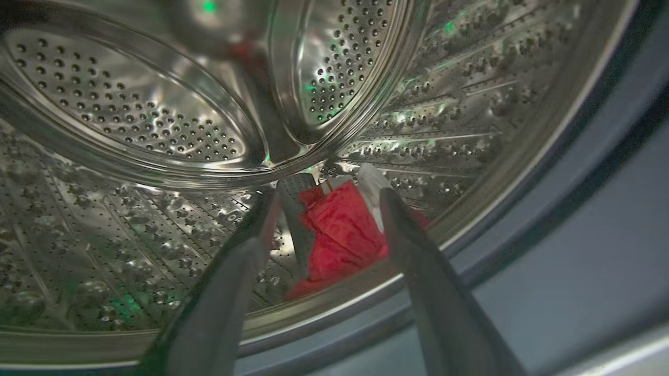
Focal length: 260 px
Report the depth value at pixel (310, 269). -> ~26.0 centimeters.
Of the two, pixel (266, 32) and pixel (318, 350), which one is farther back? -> Pixel (266, 32).
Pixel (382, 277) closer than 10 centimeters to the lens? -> No.
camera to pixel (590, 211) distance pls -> ~11.7 centimeters.
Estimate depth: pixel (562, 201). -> ~12.7 centimeters.
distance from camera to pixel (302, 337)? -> ~18.9 centimeters.
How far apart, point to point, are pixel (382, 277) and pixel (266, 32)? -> ~33.1 centimeters.
